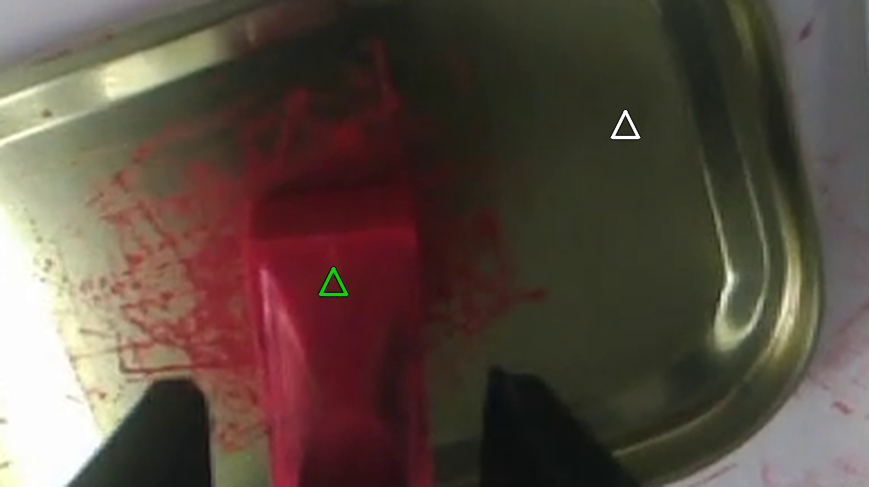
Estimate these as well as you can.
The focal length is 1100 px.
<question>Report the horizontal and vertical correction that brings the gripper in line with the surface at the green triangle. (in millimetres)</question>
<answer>Needs 1 millimetre to the left and 12 millimetres up to point at the surface at the green triangle.</answer>
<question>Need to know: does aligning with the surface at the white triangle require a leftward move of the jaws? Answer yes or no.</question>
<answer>No.</answer>
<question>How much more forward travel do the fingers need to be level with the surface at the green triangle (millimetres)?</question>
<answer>18 millimetres in the pointing direction.</answer>
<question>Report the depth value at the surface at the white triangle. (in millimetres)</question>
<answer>Roughly 150 millimetres.</answer>
